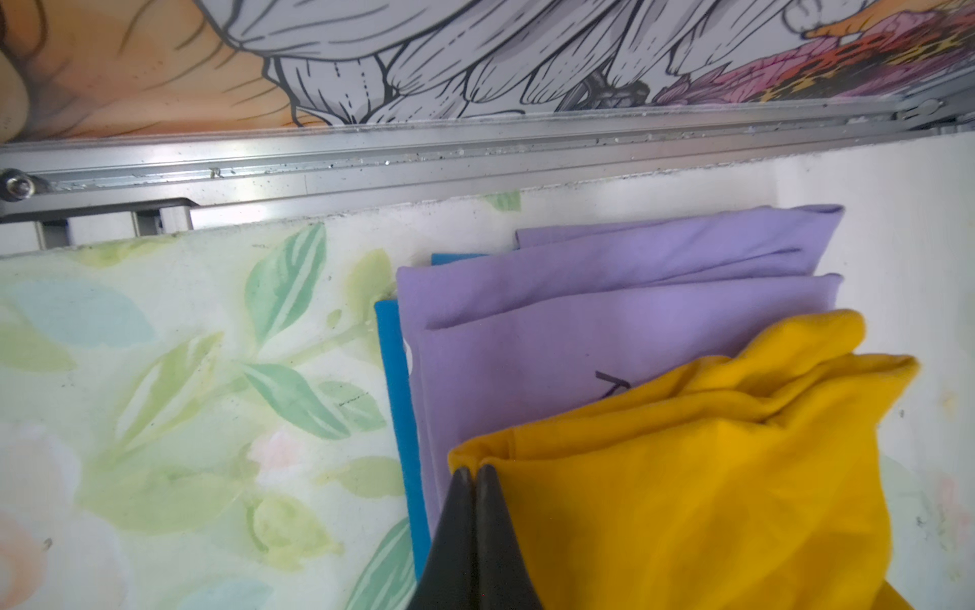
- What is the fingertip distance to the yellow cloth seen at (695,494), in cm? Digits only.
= 8.0
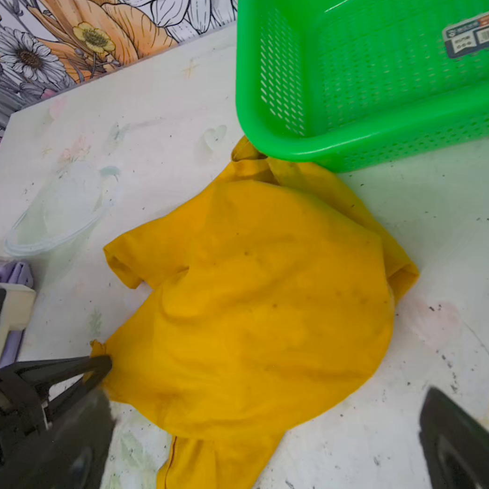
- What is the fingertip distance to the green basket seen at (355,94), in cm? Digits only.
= 29.0
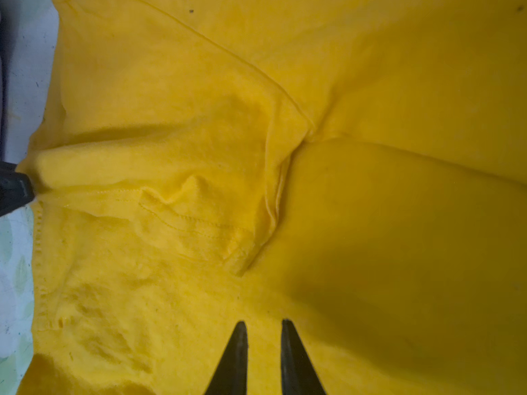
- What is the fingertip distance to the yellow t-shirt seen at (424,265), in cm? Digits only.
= 7.4
